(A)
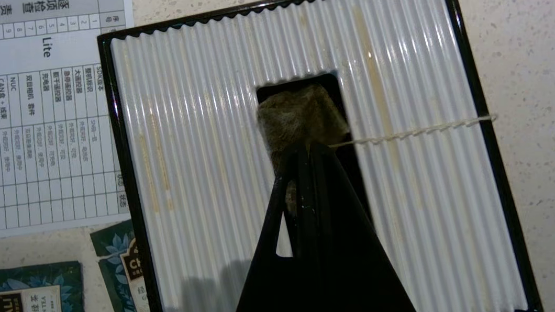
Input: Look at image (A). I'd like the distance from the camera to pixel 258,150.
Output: 12.4 centimetres or so.
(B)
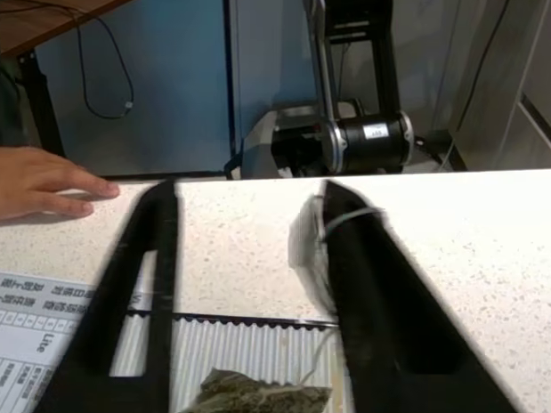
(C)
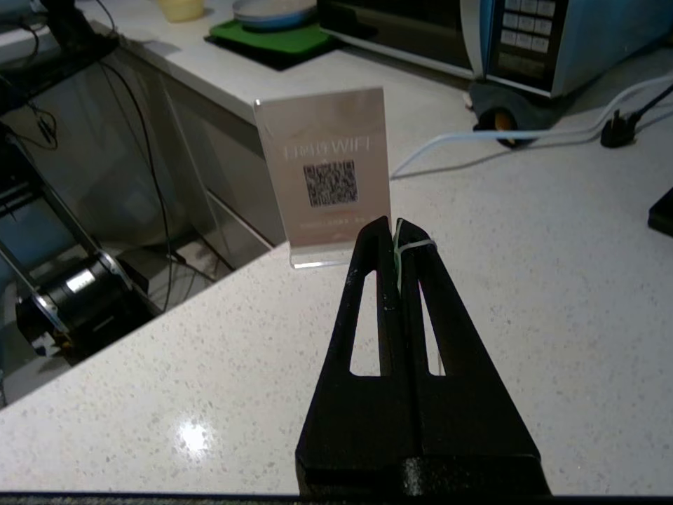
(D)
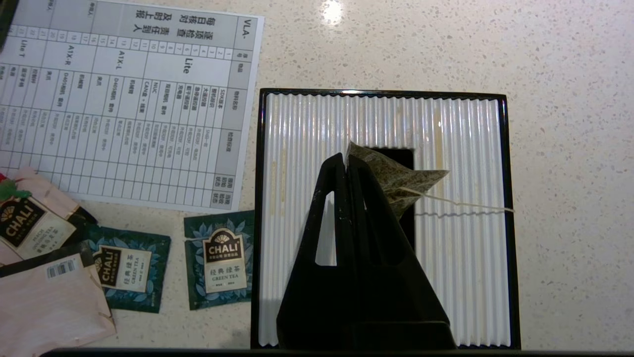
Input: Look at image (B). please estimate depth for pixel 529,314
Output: 44.5 centimetres, roughly.
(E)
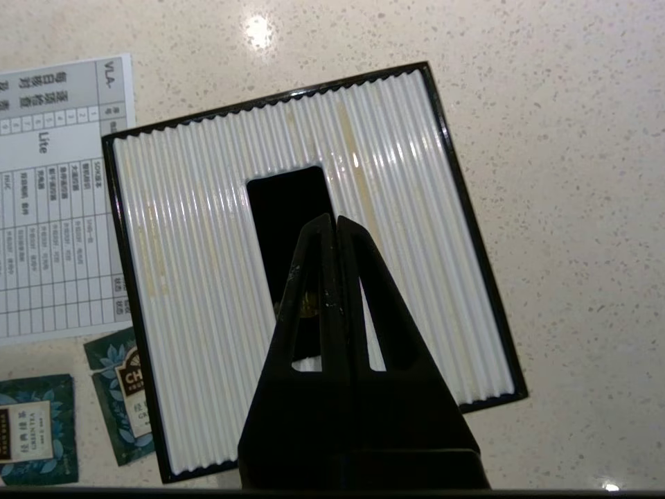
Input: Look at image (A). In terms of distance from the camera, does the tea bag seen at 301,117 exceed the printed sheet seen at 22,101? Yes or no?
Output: no
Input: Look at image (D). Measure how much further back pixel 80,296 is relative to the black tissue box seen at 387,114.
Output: It's 12.3 centimetres farther away.
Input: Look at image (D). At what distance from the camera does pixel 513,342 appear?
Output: Looks like 16.6 centimetres.
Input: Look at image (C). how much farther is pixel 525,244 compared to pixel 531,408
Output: By about 11.1 centimetres.
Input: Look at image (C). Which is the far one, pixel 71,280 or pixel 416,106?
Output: Pixel 71,280, by depth.
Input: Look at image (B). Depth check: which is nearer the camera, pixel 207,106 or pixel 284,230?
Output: Pixel 284,230, I think.
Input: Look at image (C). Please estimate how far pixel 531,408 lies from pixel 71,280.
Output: It's about 102.1 centimetres.
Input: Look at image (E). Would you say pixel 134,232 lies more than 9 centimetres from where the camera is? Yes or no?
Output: yes
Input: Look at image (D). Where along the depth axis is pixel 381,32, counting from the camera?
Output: 34.2 centimetres or so.
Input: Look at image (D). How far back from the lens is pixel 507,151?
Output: Pixel 507,151 sits about 17.2 centimetres away.
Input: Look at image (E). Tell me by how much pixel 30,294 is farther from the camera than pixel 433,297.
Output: Estimated 13.8 centimetres.
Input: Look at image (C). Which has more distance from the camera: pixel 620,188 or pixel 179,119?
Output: Pixel 179,119 is further.
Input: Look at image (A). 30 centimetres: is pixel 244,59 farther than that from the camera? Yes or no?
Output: no
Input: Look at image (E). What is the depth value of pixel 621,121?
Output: Maybe 35.0 centimetres.
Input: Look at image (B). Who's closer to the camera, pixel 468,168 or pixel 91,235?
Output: Pixel 91,235 is nearer.
